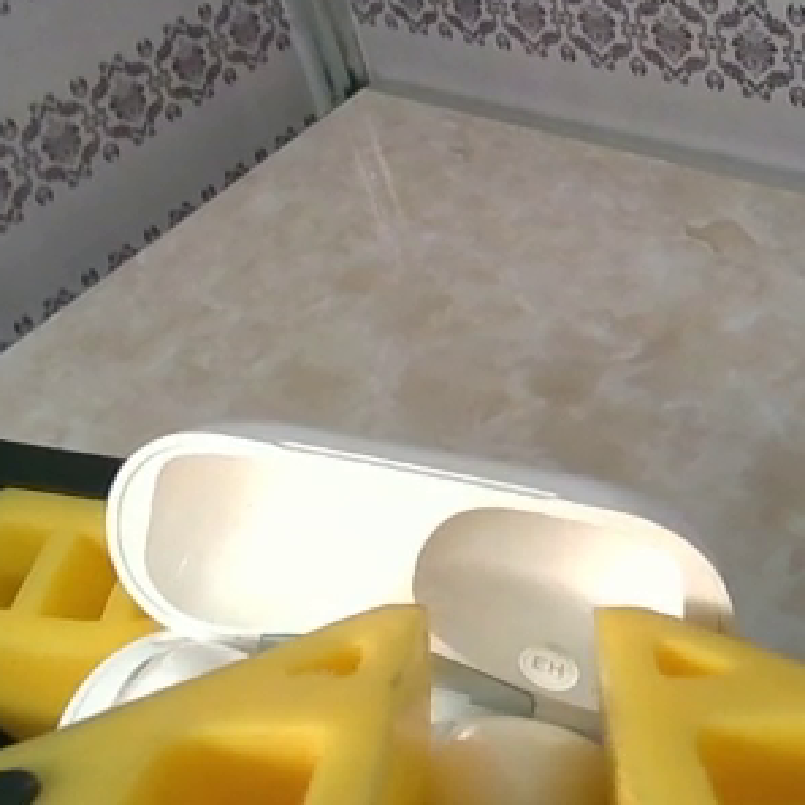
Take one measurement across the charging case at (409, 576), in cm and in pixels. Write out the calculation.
Actual size ≈ 5.8 cm
Endpoints: (116, 568), (723, 585)
Size in pixels = √((723 - 116)² + (585 - 568)²) = 607 px
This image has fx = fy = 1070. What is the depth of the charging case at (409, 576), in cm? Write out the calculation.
Depth = focal length · actual size / size in pixels = 1070 · 5.8 / 607 = 10.2 cm
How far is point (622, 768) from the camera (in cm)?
6.8
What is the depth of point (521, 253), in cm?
66.7
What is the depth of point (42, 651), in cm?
10.9
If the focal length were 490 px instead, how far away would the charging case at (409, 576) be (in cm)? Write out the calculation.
Depth = focal length · actual size / size in pixels = 490 · 5.8 / 607 = 4.7 cm
